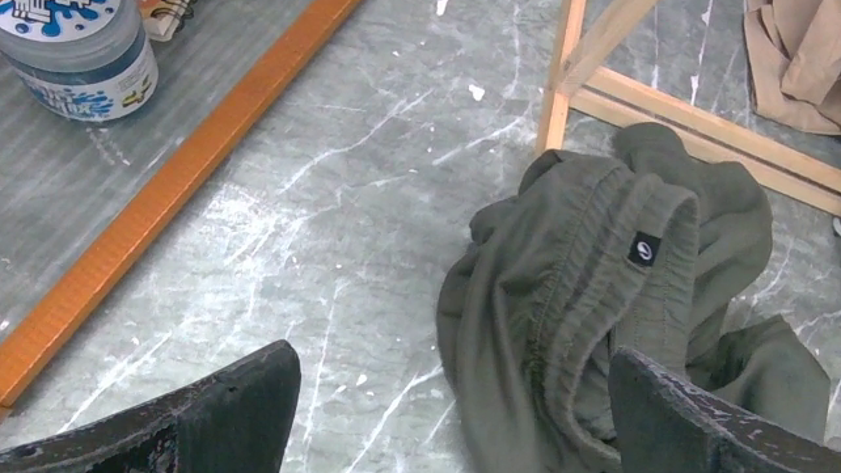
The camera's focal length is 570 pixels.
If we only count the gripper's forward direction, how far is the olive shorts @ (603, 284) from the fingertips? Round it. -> 4 in
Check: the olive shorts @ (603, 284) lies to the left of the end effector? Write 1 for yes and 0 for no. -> 0
